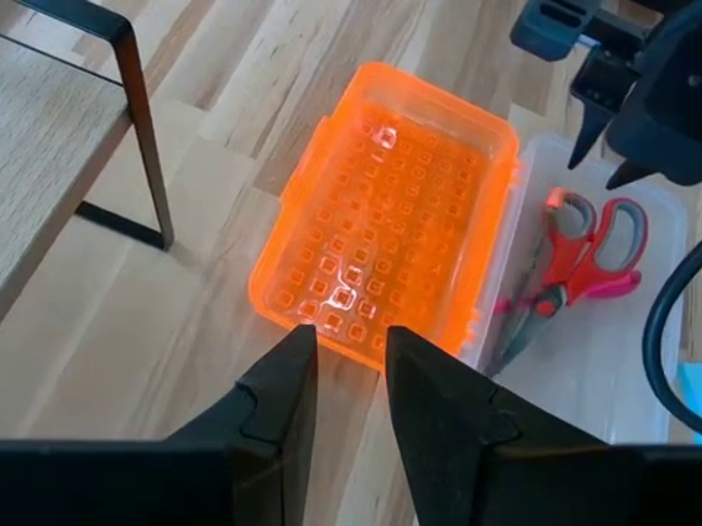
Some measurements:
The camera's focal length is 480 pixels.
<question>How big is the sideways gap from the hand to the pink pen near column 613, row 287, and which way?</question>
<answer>Right 8.1 inches.</answer>
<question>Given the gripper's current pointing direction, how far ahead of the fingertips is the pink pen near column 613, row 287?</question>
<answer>8.8 inches.</answer>
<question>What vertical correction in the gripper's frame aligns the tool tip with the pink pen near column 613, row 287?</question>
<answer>Down 3.0 inches.</answer>
